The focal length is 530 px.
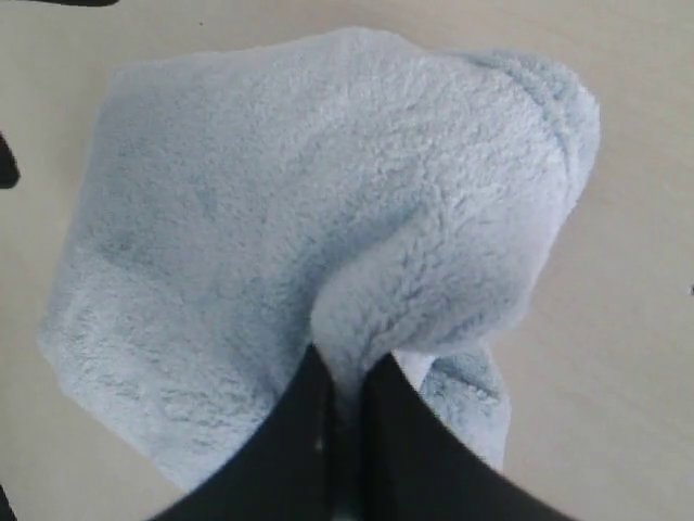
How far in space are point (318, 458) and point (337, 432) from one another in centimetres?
2.4

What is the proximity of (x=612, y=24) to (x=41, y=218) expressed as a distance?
0.351 meters

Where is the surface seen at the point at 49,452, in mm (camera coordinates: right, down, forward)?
(-183, 133, 333)

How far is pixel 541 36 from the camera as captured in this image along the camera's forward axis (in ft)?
0.607

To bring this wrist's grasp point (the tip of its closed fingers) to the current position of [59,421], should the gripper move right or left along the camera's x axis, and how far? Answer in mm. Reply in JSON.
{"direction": "left", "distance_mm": 177}

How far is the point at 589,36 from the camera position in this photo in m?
0.176

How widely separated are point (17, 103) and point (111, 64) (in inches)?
4.54

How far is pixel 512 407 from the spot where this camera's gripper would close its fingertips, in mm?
85

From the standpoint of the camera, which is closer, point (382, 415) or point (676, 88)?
point (382, 415)

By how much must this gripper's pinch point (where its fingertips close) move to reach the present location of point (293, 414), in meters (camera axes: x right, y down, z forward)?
(-0.010, -0.005, -0.034)

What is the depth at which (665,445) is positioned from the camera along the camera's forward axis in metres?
0.157

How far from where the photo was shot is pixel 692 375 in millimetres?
154

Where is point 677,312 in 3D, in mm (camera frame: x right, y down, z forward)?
(97, 22, 158)

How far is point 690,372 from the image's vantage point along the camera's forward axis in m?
0.155

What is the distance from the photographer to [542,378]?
17.6 centimetres

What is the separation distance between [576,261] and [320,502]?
136mm

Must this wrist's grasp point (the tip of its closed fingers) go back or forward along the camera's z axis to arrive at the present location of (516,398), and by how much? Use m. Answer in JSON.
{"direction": "forward", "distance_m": 0.060}

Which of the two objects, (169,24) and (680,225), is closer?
(680,225)

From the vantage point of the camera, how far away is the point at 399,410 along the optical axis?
0.284 ft

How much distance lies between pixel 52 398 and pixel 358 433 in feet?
1.012

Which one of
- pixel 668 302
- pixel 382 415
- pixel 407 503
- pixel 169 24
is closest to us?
pixel 407 503

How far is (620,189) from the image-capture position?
0.168 metres

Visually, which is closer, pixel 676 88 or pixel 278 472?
pixel 278 472

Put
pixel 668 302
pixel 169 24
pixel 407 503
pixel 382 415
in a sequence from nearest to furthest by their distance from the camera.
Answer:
1. pixel 407 503
2. pixel 382 415
3. pixel 668 302
4. pixel 169 24

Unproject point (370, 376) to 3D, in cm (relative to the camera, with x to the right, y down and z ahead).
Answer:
(0.5, 2.6, 9.9)

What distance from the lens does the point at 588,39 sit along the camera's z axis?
17.6cm
